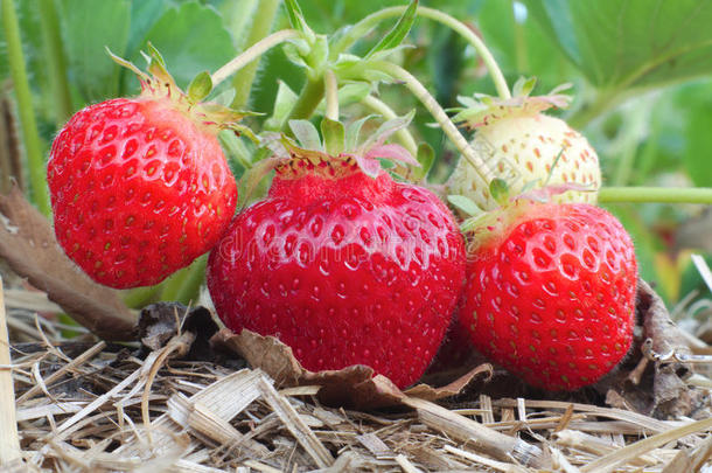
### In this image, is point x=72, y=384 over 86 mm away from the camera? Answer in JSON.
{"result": true}

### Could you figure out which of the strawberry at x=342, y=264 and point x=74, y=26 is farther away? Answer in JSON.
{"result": "point x=74, y=26"}

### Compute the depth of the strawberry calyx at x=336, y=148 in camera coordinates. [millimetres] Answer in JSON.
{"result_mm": 168}

